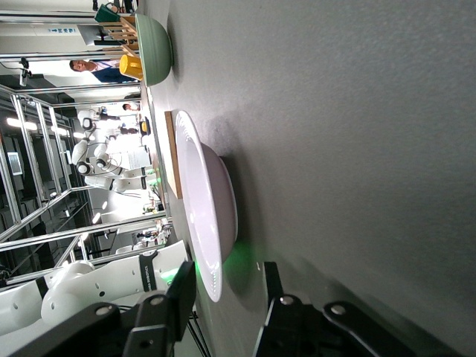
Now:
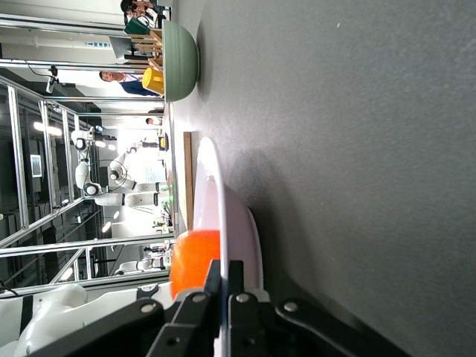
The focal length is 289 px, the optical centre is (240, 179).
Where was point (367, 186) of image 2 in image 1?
[265, 121]
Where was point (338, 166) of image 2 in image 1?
[255, 114]
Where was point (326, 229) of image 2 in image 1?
[255, 151]
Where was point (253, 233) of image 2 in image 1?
[220, 168]
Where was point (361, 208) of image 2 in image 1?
[265, 133]
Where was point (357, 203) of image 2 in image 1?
[263, 131]
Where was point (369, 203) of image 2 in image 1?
[267, 129]
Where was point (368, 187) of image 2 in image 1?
[266, 121]
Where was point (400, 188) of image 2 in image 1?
[275, 118]
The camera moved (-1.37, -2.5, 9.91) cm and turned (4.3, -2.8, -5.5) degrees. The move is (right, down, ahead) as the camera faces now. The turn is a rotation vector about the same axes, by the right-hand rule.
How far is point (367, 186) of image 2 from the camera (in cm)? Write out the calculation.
Same point in image 1: (265, 121)
Lens distortion: small
Corrected for the turn = (265, 121) rotated by (-4.3, 2.8, 5.5) degrees = (283, 146)
Shift in x = 283 - 367 = -84 px
Pixels from centre = 283 - 240 = 43 px
Depth = (focal length * move right - pixels from centre * move ahead) / shift = (289 * (-1.37) - 43 * 9.91) / (-84) = (-395.93 - 426.13) / (-84) = -822.06 / (-84) = 9.8 cm
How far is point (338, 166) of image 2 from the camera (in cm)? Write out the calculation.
Same point in image 1: (255, 114)
Lens distortion: small
Corrected for the turn = (255, 114) rotated by (-4.3, 2.8, 5.5) degrees = (274, 139)
Shift in x = 274 - 338 = -64 px
Pixels from centre = 274 - 240 = 34 px
Depth = (focal length * move right - pixels from centre * move ahead) / shift = (289 * (-1.37) - 34 * 9.91) / (-64) = (-395.93 - 336.94) / (-64) = -732.87 / (-64) = 11.5 cm
